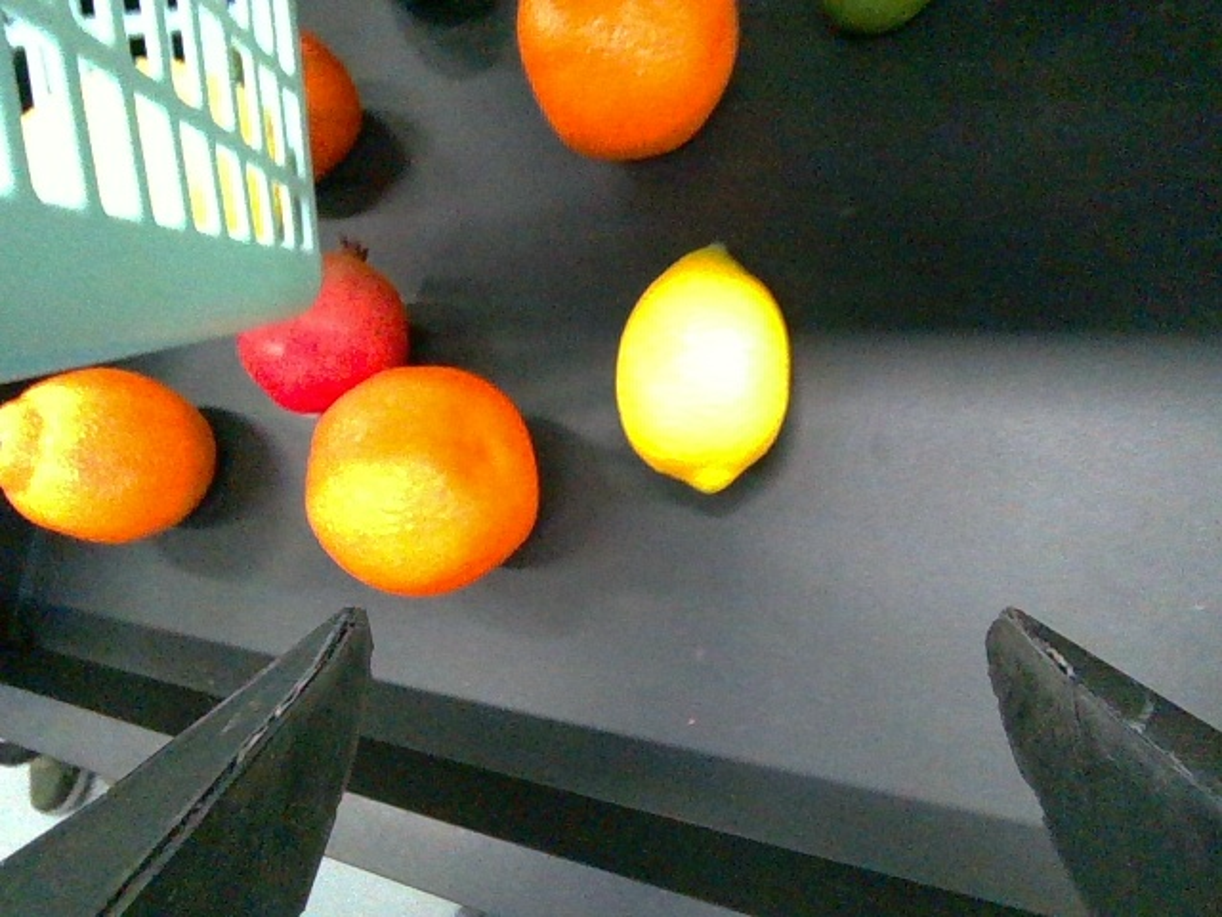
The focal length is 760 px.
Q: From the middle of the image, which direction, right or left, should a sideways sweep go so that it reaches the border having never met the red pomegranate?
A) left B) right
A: B) right
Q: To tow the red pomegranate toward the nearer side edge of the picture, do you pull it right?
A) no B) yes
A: A) no
